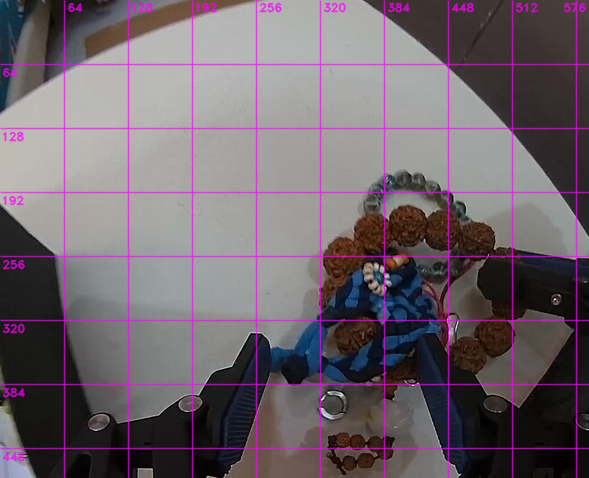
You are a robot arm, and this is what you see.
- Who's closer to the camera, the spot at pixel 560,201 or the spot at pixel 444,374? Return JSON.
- {"estimate": "spot at pixel 444,374"}
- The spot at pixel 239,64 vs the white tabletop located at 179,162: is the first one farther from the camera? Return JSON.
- {"estimate": true}
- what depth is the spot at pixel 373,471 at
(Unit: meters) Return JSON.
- {"estimate_m": 0.113}
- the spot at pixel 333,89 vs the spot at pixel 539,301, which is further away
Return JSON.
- {"estimate": "spot at pixel 333,89"}
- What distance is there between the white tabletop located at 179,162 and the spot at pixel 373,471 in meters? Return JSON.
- {"estimate_m": 0.178}
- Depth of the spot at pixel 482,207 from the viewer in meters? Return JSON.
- {"estimate_m": 0.176}
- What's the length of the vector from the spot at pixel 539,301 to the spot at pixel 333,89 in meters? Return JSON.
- {"estimate_m": 0.175}
